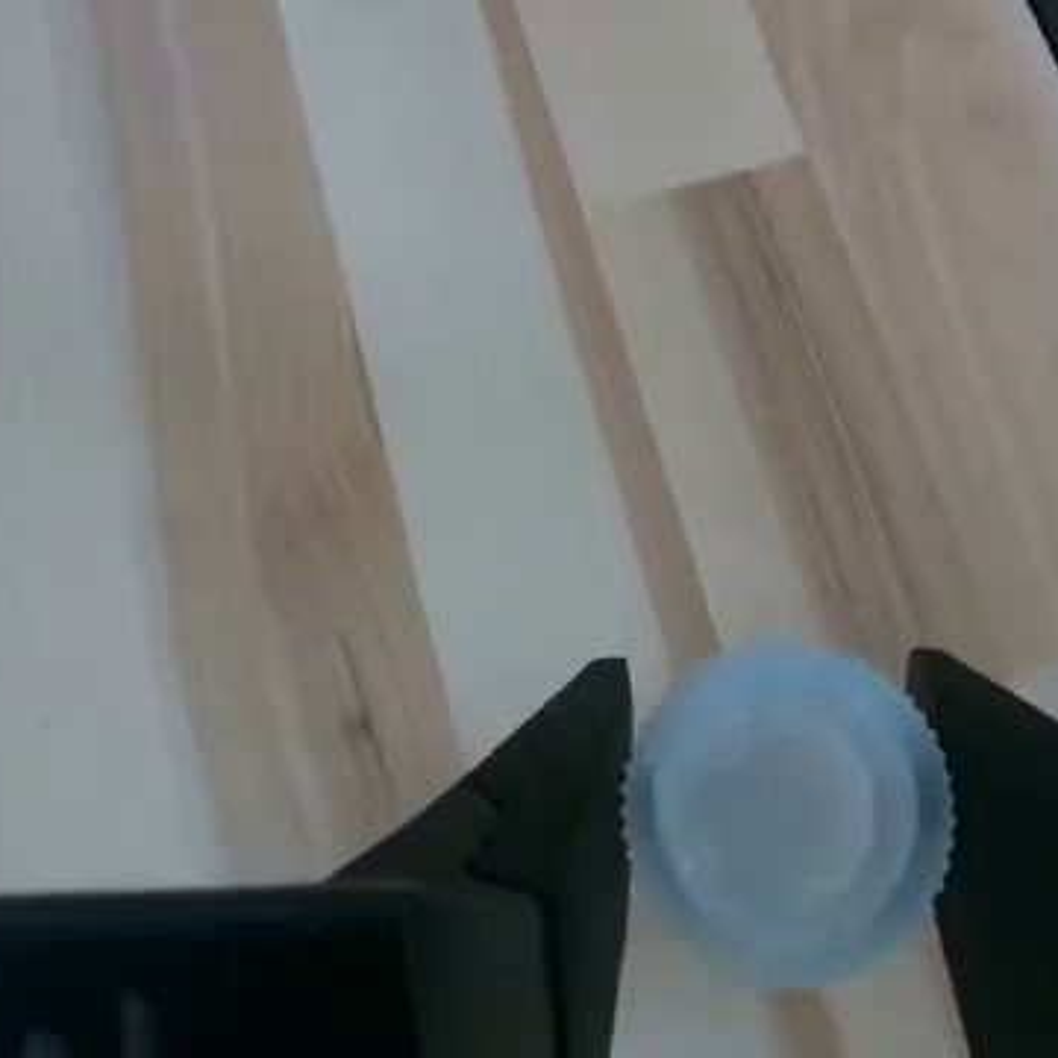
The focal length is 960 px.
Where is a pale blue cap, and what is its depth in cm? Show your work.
Position in the image: (789, 806)
Edges: (671, 692), (912, 933)
Apparent size = √((912 − 671)² + (933 − 692)²) = 341 px
Actual size ≈ 3.1 cm
Depth = focal length × actual size / apparent size = 960 × 3.1 / 341 = 8.7 cm
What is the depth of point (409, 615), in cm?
15.2
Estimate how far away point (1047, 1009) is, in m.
0.068
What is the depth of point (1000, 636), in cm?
15.4
